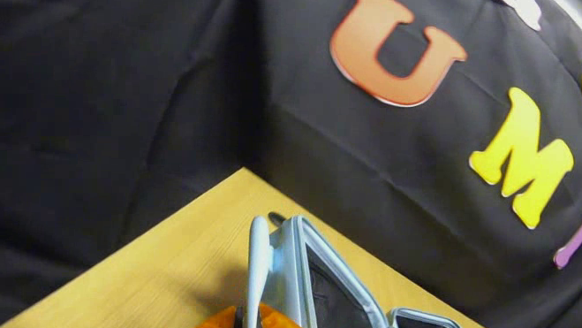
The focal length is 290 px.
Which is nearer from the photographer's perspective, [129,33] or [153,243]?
[153,243]

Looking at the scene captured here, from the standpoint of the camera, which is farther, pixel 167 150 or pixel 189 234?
pixel 167 150

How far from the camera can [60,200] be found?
51.6 cm

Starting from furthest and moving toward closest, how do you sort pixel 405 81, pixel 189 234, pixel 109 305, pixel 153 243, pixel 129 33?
1. pixel 405 81
2. pixel 129 33
3. pixel 189 234
4. pixel 153 243
5. pixel 109 305

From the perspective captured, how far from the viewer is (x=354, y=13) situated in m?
0.572

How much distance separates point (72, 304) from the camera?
0.139 meters

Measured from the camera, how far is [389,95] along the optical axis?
0.594m

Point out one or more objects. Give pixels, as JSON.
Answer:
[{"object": "suitcase", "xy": [297, 283]}]

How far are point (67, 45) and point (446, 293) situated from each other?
1.161 meters

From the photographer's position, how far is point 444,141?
0.590m

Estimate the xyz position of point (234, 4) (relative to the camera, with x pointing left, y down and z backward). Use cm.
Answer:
(11.7, -44.0, -57.3)

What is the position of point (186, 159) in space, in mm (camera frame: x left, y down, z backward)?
(262, -16, -680)

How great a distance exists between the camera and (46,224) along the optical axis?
50.5cm

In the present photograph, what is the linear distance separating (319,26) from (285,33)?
8.0cm

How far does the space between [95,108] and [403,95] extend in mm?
680

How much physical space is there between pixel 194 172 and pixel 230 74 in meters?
0.295

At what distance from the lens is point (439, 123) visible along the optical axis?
586 millimetres

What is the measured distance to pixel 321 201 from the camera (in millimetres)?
648
